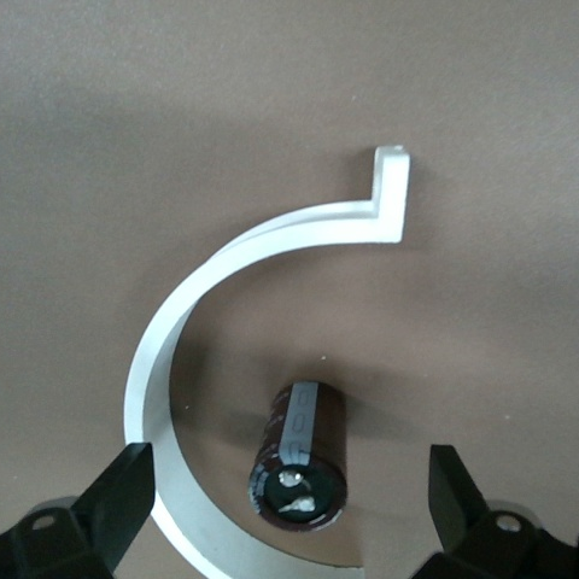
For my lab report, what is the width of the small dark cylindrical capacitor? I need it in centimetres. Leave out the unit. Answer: 2.7
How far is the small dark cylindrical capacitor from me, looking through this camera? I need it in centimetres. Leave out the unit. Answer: 13.8
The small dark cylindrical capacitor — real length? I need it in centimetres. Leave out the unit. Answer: 4.8
